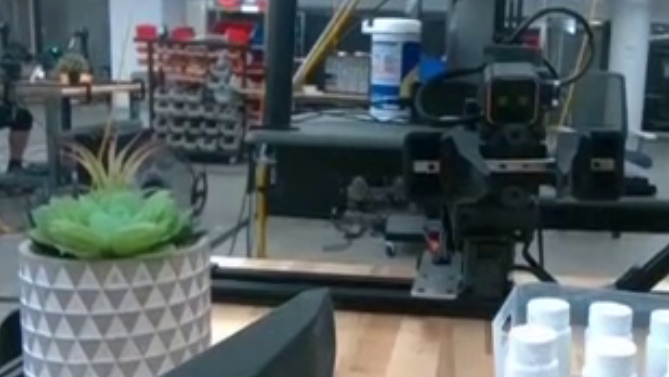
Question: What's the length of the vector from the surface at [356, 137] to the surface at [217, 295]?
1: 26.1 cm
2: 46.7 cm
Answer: 2

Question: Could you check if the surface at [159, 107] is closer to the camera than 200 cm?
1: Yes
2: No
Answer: 2

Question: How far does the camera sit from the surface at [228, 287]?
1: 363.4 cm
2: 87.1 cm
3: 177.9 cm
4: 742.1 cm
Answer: 2

